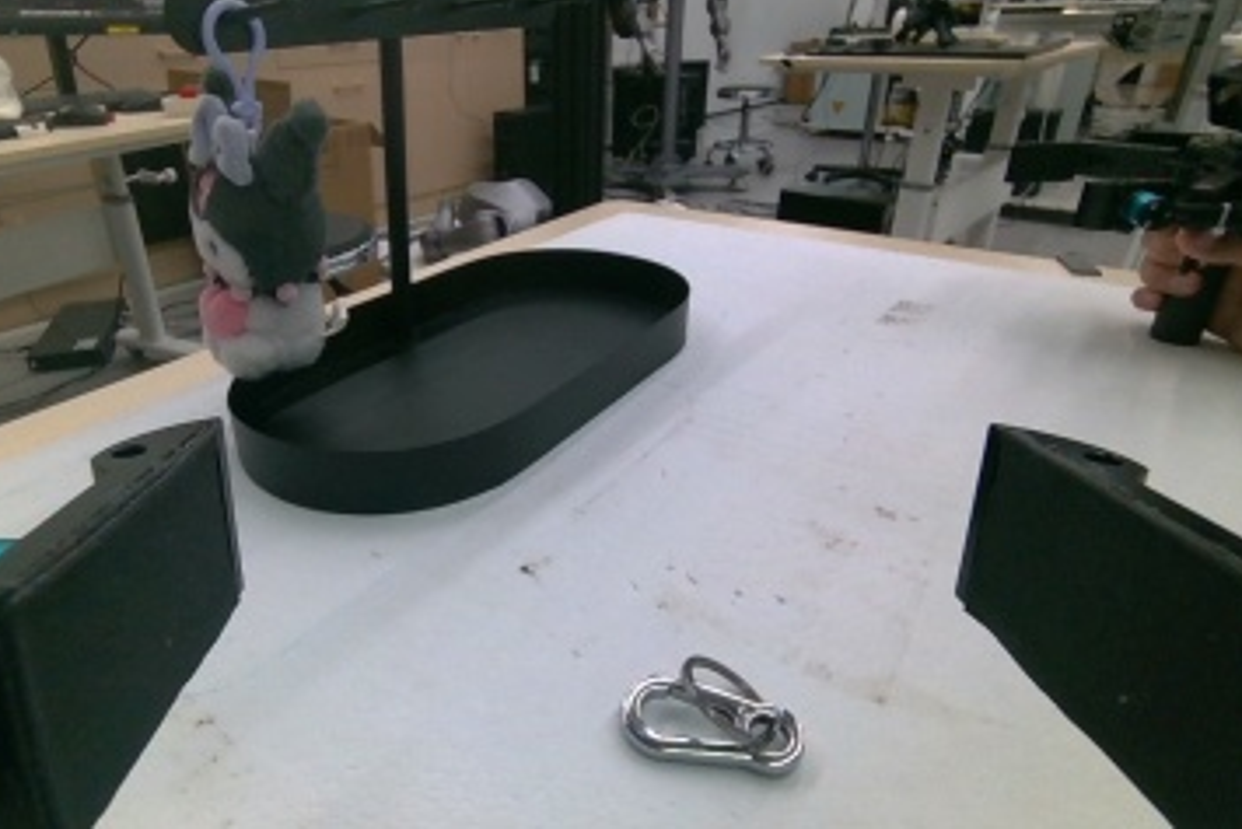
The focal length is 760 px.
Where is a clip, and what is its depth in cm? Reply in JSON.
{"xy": [760, 746], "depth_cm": 20.4}
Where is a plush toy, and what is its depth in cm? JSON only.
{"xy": [257, 173], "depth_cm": 30.1}
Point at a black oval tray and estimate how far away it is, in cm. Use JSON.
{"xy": [474, 365], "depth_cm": 43.2}
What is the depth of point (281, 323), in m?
0.34
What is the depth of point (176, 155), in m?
2.17
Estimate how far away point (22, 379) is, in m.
1.99
